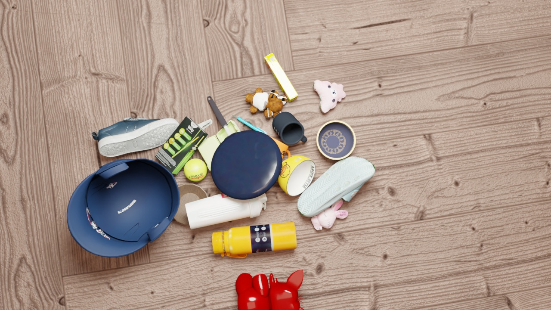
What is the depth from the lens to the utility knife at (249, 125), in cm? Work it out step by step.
Edges: (235, 116), (266, 134)
Physical size across the view ≈ 10.5 cm
Size in pixels = √((266 − 235)² + (134 − 116)²) = 36 px
Focal length ≈ 390 px
Depth = focal length × physical size ÷ size in pixels = 390 × 10.5 ÷ 36 = 113.8 cm
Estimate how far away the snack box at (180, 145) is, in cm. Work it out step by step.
Edges: (209, 119), (169, 171)
Physical size across the view ≈ 18.8 cm
Size in pixels = √((209 − 169)² + (171 − 119)²) = 66 px
Depth = focal length × physical size ÷ size in pixels = 390 × 18.8 ÷ 66 = 111.1 cm
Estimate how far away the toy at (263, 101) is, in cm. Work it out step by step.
Edges: (245, 101), (287, 101)
Physical size across the view ≈ 12.2 cm
Size in pixels = 287 − 245 = 42 px
Depth = focal length × physical size ÷ size in pixels = 390 × 12.2 ÷ 42 = 113.3 cm
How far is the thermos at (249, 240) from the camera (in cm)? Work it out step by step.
Edges: (212, 245), (296, 236)
Physical size across the view ≈ 23.9 cm
Size in pixels = √((296 − 212)² + (245 − 236)²) = 84 px
Depth = focal length × physical size ÷ size in pixels = 390 × 23.9 ÷ 84 = 111.0 cm
